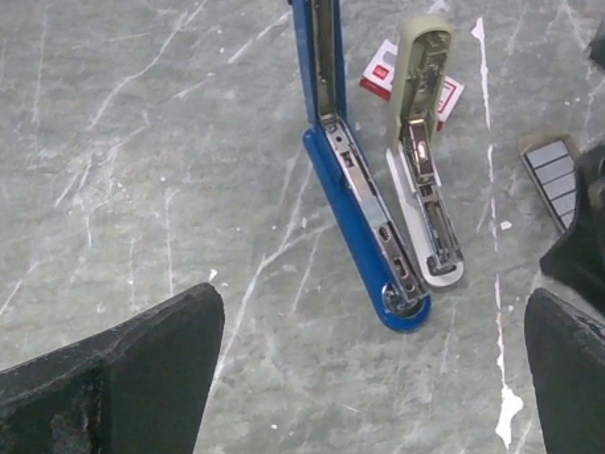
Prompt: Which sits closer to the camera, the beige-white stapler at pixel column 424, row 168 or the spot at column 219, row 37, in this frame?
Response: The beige-white stapler at pixel column 424, row 168

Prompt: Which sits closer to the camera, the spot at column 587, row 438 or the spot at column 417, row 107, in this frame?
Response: The spot at column 587, row 438

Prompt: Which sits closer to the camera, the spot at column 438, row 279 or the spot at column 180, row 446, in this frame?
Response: The spot at column 180, row 446

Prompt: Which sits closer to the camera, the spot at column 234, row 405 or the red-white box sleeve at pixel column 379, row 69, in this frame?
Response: The spot at column 234, row 405

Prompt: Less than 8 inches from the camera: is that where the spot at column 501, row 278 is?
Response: Nope

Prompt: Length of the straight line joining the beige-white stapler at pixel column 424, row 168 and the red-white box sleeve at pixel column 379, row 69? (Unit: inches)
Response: Around 3.6 inches

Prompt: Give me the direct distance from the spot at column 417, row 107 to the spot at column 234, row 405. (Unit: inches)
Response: Around 8.5 inches

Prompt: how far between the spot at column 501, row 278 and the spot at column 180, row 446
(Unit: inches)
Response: Around 12.1 inches

